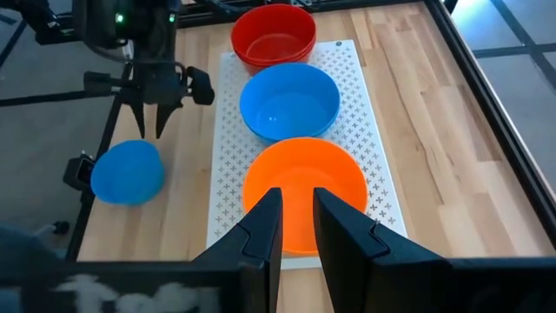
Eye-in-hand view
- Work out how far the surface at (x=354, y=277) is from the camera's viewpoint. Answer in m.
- roughly 0.070 m
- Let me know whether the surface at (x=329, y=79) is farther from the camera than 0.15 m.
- yes
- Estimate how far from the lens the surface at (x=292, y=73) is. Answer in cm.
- roughly 37.1 cm
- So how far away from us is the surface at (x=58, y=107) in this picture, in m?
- roughly 1.822 m
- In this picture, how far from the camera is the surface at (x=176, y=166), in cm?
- roughly 52.1 cm
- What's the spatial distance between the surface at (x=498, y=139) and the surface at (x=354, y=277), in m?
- roughly 0.559 m
